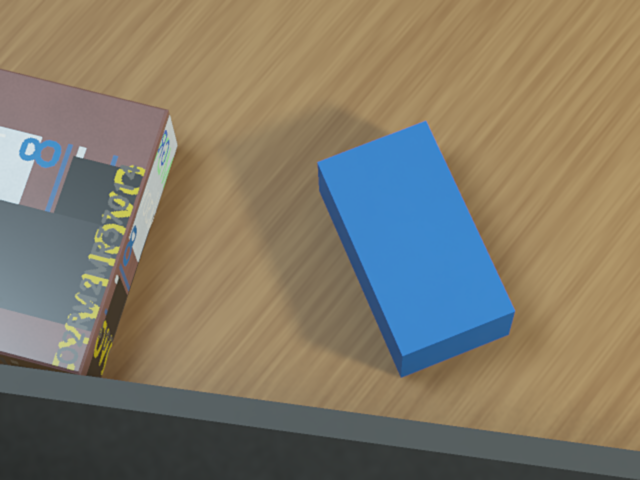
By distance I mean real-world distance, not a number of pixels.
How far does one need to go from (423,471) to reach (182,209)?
0.16 meters

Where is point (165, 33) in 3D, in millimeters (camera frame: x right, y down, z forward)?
(-51, -69, 586)

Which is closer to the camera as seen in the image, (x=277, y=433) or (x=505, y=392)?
(x=277, y=433)

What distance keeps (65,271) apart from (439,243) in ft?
0.37

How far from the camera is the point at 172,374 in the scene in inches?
21.50

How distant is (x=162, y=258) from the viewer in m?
0.56

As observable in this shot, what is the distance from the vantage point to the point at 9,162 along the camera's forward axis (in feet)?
1.77

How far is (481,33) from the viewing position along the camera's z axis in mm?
584

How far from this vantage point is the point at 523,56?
1.905 ft

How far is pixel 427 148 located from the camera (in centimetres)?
54.4

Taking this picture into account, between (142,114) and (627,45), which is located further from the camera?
(627,45)

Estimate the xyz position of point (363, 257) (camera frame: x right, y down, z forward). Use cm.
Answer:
(1.3, 0.5, 53.2)

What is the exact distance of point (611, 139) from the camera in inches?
22.43

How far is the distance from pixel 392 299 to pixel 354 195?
0.116 ft

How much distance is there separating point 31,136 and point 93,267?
4.8 cm

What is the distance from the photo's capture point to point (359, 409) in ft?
1.77

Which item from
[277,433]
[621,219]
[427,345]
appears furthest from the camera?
[621,219]

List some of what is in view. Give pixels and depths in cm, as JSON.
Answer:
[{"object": "block", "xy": [414, 249], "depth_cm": 53.3}]
